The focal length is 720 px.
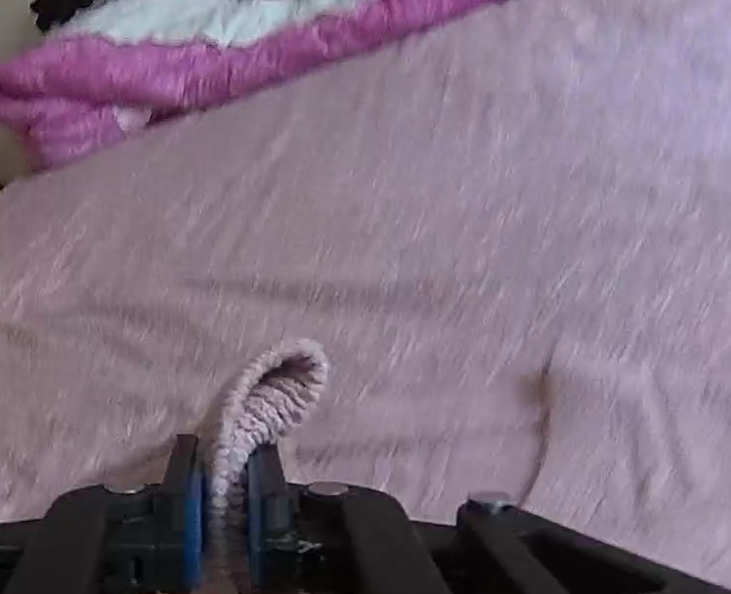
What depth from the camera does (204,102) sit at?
1.132m

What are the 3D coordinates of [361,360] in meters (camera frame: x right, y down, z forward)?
(-0.002, 0.037, 0.421)

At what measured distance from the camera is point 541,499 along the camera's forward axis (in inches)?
11.53

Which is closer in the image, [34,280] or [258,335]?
[258,335]

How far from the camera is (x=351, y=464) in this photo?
1.154 feet

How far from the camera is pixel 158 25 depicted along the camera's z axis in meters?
1.281

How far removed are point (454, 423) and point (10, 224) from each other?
91.2 centimetres

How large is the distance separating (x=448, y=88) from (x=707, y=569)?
63.6 centimetres

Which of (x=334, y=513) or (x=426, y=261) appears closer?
(x=334, y=513)

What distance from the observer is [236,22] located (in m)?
1.255

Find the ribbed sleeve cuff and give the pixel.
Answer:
(275, 395)

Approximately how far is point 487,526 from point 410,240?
43.9 cm

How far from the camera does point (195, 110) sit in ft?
3.776

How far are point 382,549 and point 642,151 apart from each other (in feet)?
1.650

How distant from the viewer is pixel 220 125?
1.010 meters

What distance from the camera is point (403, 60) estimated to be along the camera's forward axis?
3.060 feet

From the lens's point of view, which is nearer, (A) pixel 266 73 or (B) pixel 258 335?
(B) pixel 258 335

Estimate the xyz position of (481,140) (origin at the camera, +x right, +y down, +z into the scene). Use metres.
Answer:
(0.106, -0.138, 0.638)
